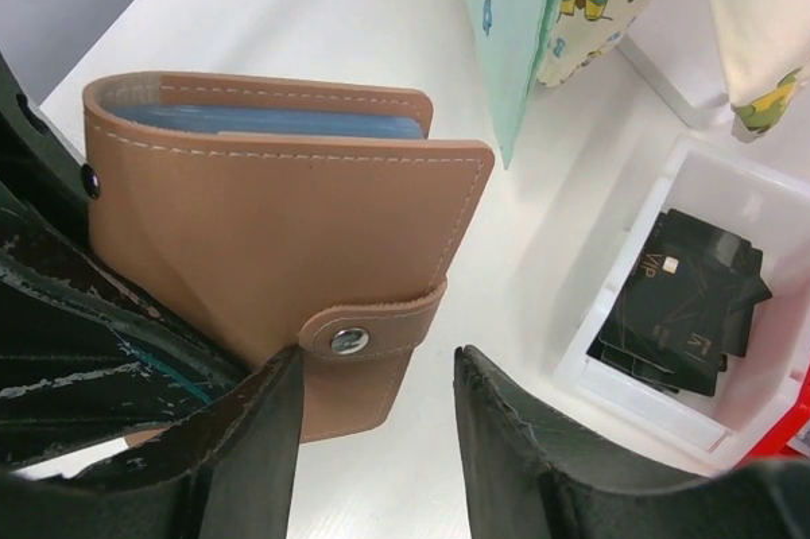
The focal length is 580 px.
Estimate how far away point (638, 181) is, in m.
0.460
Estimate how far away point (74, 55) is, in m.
0.574
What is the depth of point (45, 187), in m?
0.111
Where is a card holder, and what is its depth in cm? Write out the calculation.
Location: (283, 235)
Opposite edges: (92, 243), (445, 272)
Size in the image = √((445 - 92)² + (272 - 243)²) = 354 px
True size ≈ 7.6 cm
Depth = focal length · true size / size in the image = 580 · 7.6 / 354 = 12.5 cm
